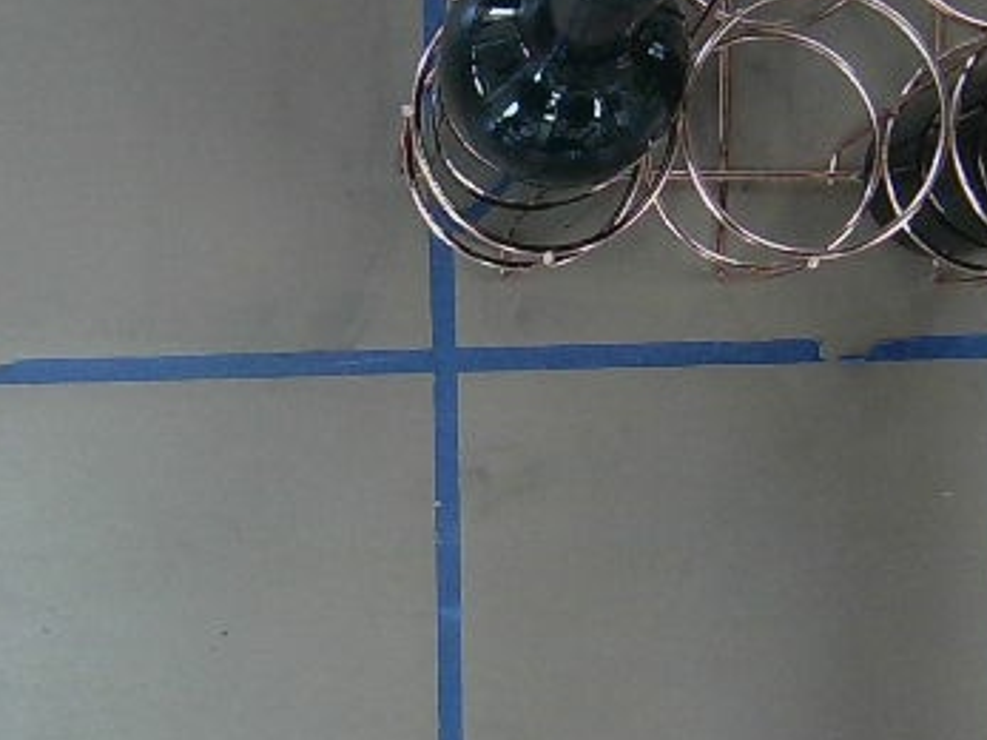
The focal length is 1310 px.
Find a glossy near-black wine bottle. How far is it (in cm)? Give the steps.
Pixel: (561, 49)
Edges: (450, 11), (683, 30)
Span in the image = √((683 − 450)² + (30 − 11)²) = 234 px
Actual span ≈ 6.6 cm
Depth = focal length × actual span / span in the image = 1310 × 6.6 / 234 = 36.9 cm
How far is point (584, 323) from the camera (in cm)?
53.5
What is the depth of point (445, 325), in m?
0.534
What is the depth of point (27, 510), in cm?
53.5
